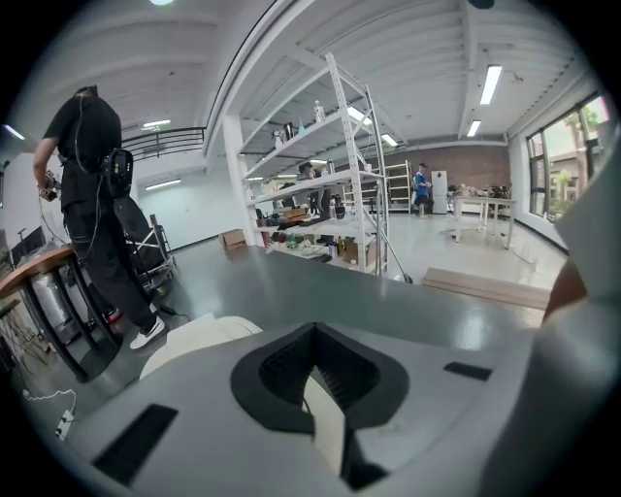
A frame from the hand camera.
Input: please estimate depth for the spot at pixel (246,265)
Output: 159 cm from the camera.
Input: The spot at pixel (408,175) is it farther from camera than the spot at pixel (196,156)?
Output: Yes
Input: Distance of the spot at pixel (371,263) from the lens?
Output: Maybe 135 cm.
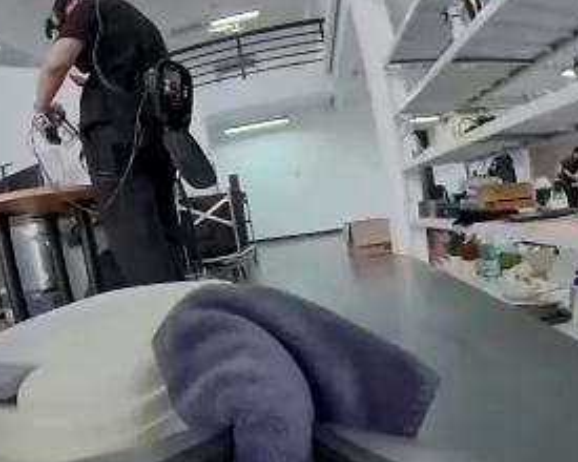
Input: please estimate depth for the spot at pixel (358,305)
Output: 147 cm from the camera.
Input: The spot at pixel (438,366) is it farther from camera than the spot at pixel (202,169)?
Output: No
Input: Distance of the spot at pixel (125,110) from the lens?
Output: Maybe 108 cm.
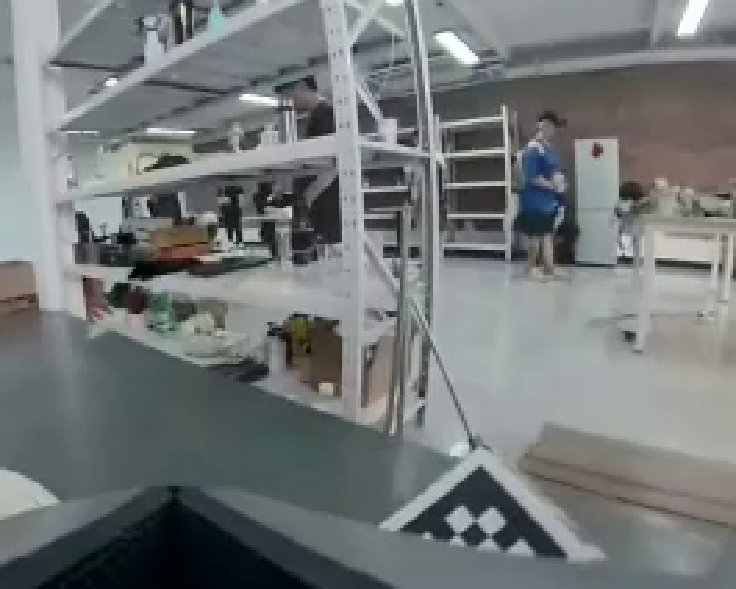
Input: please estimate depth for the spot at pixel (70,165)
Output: 192 cm from the camera.
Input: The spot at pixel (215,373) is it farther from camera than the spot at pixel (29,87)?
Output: No
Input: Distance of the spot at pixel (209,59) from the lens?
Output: Maybe 132 cm.
